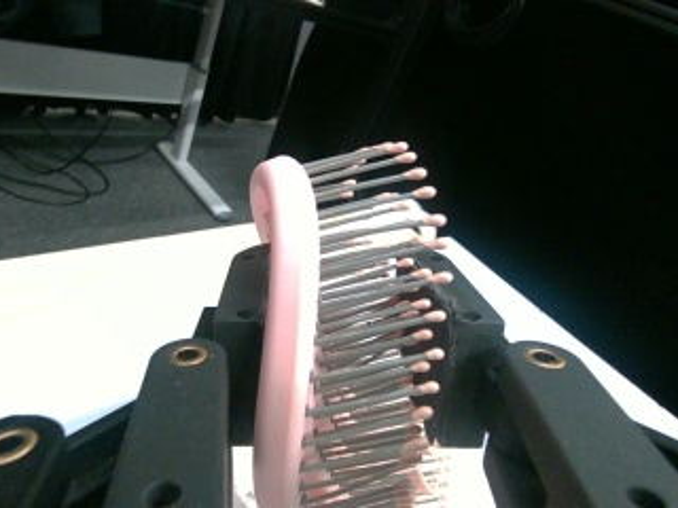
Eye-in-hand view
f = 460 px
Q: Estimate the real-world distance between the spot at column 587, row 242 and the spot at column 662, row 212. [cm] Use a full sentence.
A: A straight line from the spot at column 587, row 242 to the spot at column 662, row 212 would be 16 centimetres long.
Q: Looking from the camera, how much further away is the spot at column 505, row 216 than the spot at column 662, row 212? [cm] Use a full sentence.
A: In this image, the spot at column 505, row 216 is behind the spot at column 662, row 212 by roughly 23 centimetres.
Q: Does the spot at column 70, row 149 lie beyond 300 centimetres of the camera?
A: no
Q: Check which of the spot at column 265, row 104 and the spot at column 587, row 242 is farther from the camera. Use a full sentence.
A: From the camera's viewpoint, the farther of the spot at column 265, row 104 and the spot at column 587, row 242 is the spot at column 265, row 104.
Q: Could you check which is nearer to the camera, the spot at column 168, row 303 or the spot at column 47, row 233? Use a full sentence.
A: The nearer to the camera, of the spot at column 168, row 303 and the spot at column 47, row 233, is the spot at column 168, row 303.
